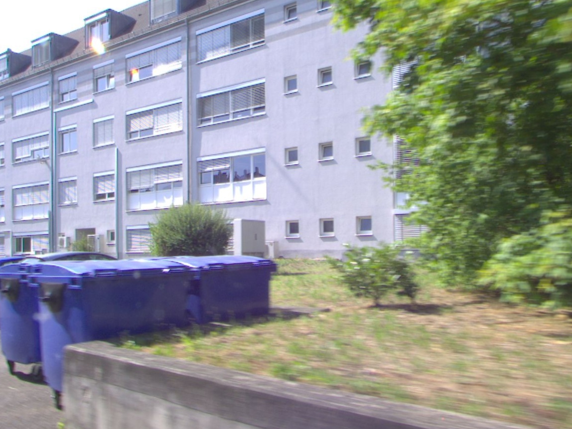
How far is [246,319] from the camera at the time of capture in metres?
5.22

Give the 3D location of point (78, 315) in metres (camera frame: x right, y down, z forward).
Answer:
(-1.75, 0.82, 4.09)

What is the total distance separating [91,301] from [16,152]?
3439cm

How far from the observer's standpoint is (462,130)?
169 inches

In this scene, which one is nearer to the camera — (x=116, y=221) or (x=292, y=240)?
(x=292, y=240)

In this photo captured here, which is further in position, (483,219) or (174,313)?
(483,219)

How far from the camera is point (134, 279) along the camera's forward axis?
14.4ft

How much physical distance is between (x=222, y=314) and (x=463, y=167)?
11.7 feet

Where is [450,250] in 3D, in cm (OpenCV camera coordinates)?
(219, 47, 648)

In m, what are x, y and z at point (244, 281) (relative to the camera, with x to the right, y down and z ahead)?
(-0.47, 0.73, 5.49)

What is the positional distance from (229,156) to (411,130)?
743 inches

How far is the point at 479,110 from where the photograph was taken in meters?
4.27

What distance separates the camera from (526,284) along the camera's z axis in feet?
12.8

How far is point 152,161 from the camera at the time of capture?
26.3m

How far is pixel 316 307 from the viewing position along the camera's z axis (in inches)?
244

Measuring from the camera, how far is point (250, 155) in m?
23.0

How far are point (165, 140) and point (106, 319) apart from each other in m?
22.7

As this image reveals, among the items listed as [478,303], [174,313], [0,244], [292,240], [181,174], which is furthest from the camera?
[0,244]

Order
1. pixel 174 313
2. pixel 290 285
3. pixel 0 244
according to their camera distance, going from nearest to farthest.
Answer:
1. pixel 174 313
2. pixel 290 285
3. pixel 0 244

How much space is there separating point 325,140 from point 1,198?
2574 centimetres

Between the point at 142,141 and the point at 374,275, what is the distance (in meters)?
23.0

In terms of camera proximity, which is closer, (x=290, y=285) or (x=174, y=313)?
(x=174, y=313)

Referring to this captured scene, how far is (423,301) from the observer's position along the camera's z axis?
21.4 feet
